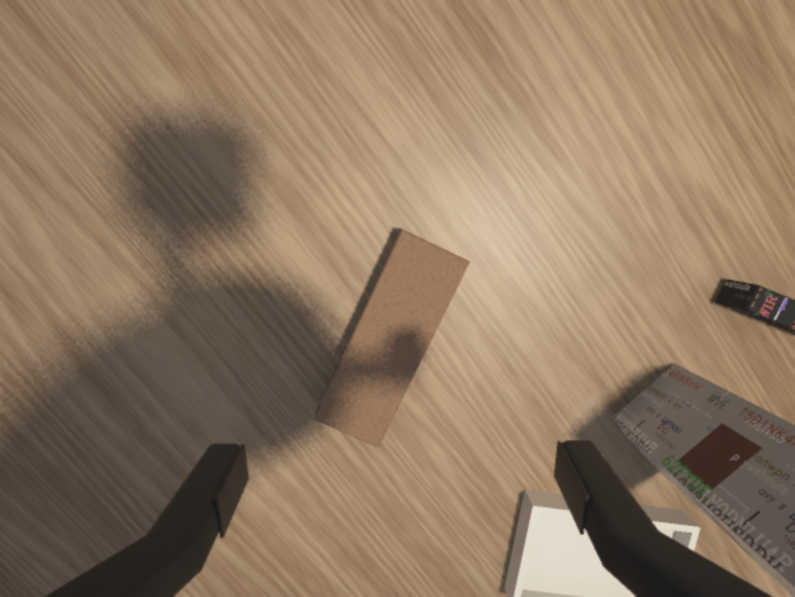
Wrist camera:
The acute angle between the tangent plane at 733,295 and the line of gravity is 0°.
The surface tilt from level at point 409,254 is 0°.
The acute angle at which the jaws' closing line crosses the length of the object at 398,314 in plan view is 64°.
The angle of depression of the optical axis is 80°.
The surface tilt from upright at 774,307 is 90°.
